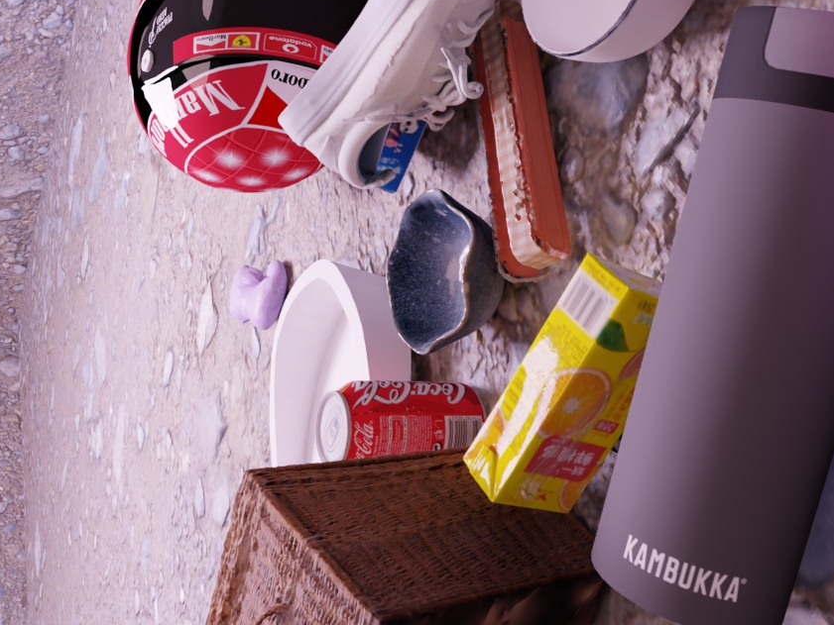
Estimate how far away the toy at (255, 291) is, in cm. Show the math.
Edge pixels: (269, 263), (269, 328)
True size ≈ 7.0 cm
Size in the image = 328 − 263 = 65 px
Focal length ≈ 910 px
Distance from the camera = focal length × true size ÷ size in the image = 910 × 7.0 ÷ 65 = 98.0 cm
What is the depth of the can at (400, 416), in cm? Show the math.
Edge pixels: (316, 426), (484, 411)
True size ≈ 11.3 cm
Size in the image = √((484 − 316)² + (426 − 411)²) = 169 px
Distance from the camera = focal length × true size ÷ size in the image = 910 × 11.3 ÷ 169 = 60.8 cm
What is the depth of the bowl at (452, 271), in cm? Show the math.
Edge pixels: (437, 188), (437, 350)
True size ≈ 10.9 cm
Size in the image = 350 − 188 = 162 px
Distance from the camera = focal length × true size ÷ size in the image = 910 × 10.9 ÷ 162 = 61.2 cm
